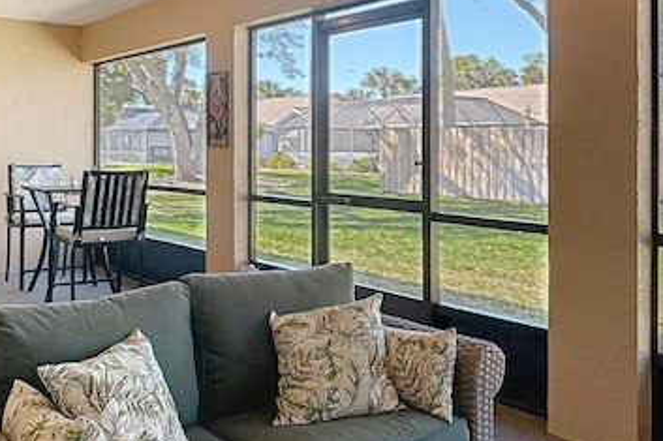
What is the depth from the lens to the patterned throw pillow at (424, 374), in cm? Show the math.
Opposite edges: (447, 329), (447, 422)
Physical size across the view ≈ 30.4 cm
Apparent size = 422 − 329 = 93 px
Focal length ≈ 700 px
Distance = focal length × physical size / apparent size = 700 × 30.4 / 93 = 228.8 cm
